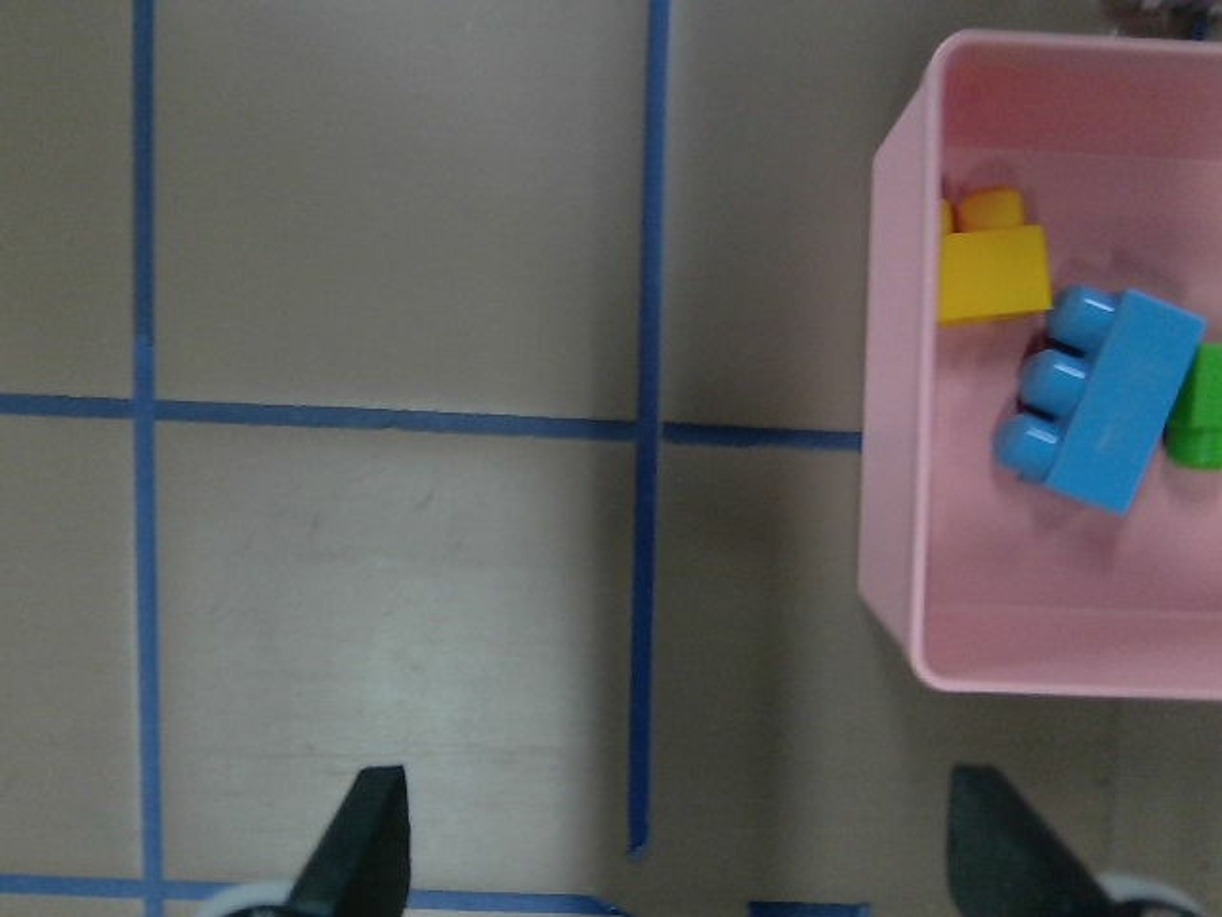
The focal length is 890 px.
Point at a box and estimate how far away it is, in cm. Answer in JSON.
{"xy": [1007, 587], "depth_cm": 44.5}
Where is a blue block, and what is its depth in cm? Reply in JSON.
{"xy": [1096, 392], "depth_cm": 40.2}
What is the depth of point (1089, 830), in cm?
45.8
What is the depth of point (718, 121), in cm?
42.7
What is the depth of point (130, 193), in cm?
42.9
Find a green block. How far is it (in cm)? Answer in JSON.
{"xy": [1186, 425], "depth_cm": 40.5}
